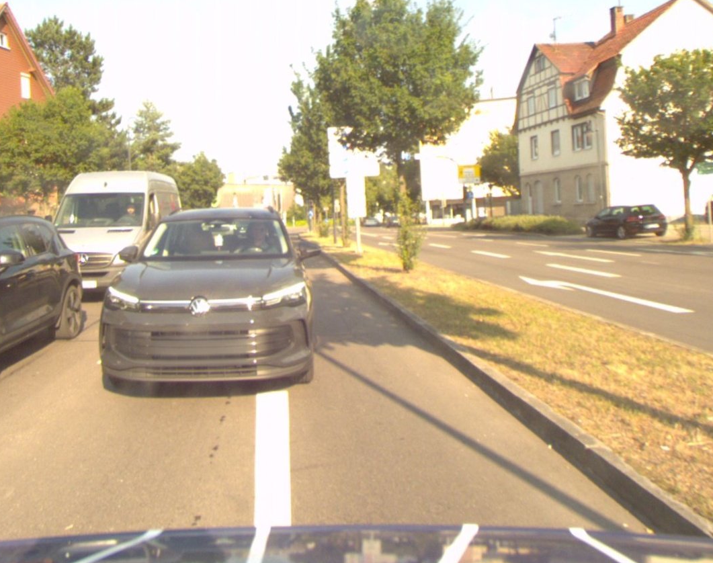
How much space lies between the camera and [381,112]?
11.6m

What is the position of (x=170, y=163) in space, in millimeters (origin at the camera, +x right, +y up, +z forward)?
(-16020, 9988, 49664)

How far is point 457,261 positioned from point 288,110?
30.3 ft

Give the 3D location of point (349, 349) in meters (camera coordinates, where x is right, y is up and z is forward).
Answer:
(-0.15, -0.80, 7.60)

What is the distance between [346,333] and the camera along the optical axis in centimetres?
863

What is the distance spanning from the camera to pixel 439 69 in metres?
11.6

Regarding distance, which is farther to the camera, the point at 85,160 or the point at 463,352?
the point at 85,160

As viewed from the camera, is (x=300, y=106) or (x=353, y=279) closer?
(x=353, y=279)

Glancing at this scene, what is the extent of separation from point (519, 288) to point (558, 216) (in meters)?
24.2

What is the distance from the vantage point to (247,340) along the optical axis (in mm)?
4652

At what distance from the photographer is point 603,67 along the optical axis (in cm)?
3550

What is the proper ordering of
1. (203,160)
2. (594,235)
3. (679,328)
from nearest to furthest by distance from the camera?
(679,328) < (594,235) < (203,160)

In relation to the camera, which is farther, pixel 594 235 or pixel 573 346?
pixel 594 235

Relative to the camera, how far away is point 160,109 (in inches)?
1976

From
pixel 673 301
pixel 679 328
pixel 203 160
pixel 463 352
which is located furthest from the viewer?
pixel 203 160

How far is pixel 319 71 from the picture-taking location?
485 inches

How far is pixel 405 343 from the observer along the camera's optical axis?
796 cm

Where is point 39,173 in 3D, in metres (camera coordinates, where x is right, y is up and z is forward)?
(-12.47, 4.19, 22.12)

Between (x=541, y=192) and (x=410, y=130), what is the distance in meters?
32.8

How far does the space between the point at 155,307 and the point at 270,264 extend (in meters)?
2.38

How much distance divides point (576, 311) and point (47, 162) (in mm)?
21289

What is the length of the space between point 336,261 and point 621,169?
71.2 feet

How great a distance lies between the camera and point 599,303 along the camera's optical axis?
1094 cm
